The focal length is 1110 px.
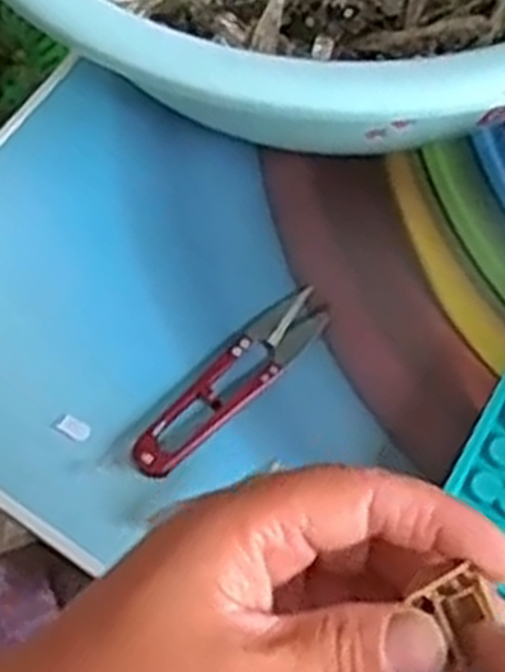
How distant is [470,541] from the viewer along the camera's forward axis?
0.990 ft

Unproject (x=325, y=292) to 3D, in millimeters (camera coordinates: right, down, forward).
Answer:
(32, -20, 486)

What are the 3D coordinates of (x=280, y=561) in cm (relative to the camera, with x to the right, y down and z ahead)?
(0.8, 6.0, 30.9)

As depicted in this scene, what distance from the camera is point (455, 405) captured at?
1.513ft

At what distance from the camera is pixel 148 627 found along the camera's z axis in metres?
0.289

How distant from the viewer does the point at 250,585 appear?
0.990 feet

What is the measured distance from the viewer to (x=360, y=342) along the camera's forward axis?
0.477 meters

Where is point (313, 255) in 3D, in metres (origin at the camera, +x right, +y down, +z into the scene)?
(0.027, -0.036, 0.492)

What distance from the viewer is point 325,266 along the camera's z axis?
490 millimetres

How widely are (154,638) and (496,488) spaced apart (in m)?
0.186

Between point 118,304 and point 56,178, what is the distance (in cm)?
7.0

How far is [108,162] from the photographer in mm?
516

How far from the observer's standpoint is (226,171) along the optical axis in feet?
1.670

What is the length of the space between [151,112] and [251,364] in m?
0.135

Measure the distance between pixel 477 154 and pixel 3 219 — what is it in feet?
0.715

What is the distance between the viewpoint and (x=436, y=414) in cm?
46.1

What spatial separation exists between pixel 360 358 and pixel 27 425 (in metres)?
0.141
